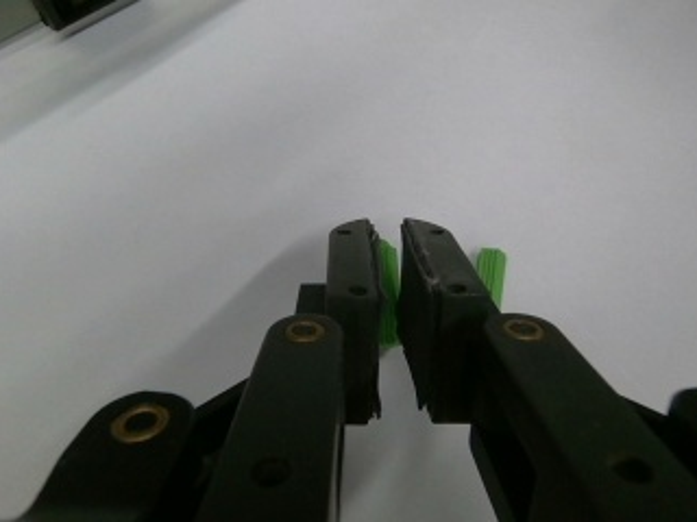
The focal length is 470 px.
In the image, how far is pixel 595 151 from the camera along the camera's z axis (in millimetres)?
136

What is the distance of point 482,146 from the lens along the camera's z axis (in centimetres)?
12.9

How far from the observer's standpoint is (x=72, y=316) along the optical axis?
0.328 feet

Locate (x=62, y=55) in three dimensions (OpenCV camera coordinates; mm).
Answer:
(-70, -51, 115)

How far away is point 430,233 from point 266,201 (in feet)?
0.138

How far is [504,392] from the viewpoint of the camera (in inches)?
2.50

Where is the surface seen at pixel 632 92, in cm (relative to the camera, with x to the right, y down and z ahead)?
(8.9, -5.3, 14.5)

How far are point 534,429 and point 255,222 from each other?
78mm

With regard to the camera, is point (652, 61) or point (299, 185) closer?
point (299, 185)

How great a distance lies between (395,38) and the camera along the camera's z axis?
0.440 feet

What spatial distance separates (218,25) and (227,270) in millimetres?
68

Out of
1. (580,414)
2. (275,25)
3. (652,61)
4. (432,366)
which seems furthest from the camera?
(652,61)

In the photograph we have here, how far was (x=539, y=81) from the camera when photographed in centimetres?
13.9

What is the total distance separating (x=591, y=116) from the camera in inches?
5.49

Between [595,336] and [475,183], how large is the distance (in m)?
0.050

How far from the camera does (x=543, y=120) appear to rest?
5.35 inches

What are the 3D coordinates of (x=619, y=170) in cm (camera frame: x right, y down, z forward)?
(7.9, -2.6, 13.6)

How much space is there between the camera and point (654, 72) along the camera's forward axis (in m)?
0.149

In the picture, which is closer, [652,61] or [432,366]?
[432,366]

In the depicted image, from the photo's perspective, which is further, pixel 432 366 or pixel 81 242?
pixel 81 242

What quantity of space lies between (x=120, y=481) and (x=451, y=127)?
0.113m

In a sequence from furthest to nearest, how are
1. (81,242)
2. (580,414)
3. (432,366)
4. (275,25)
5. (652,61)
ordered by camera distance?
(652,61) → (275,25) → (81,242) → (432,366) → (580,414)

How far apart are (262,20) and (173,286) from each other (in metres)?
0.076
